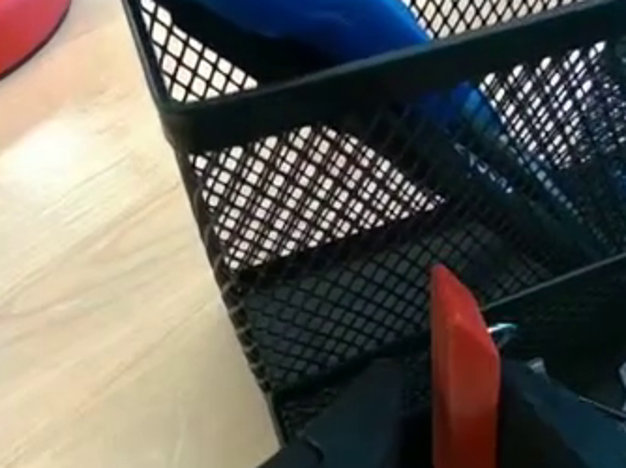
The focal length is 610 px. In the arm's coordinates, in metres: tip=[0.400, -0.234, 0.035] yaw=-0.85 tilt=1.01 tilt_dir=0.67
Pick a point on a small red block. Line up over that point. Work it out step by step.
Small red block: pixel (463, 409)
Going straight down, the gripper lands at: (430, 387)
Offset right in the picture ≈ 0.002 m
Offset up in the picture ≈ -0.013 m
Picture right, in the arm's axes = (cos(yaw), sin(yaw)) = (cos(-0.85), sin(-0.85)) = (0.660, -0.751)
Picture up, in the arm's axes = (-sin(yaw), cos(yaw)) = (0.751, 0.660)
Move = offset right × picture right + offset up × picture up = 0.002 × (0.660, -0.751) + (-0.013) × (0.751, 0.660) = (-0.008, -0.010) m
New position = tip + move = (0.400, -0.234) + (-0.008, -0.010) = (0.392, -0.244) m
Length of the move = √((-0.008)² + (-0.010)²) = 0.013 m
Lined up before moving (within 0.02 m)? 0.013 < 0.02, so yes
